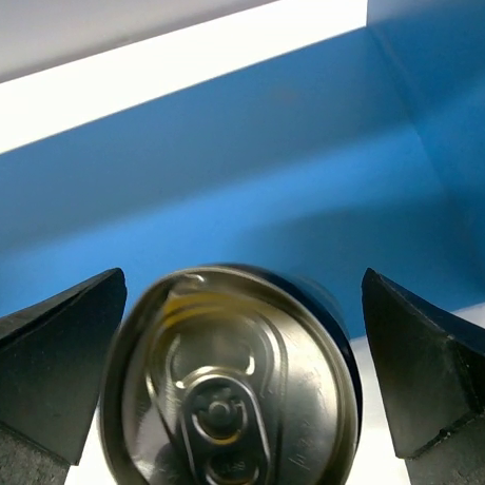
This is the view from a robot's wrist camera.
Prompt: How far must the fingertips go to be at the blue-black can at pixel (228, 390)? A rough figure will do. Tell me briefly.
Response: About 5 cm.

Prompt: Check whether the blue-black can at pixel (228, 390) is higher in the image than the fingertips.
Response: No.

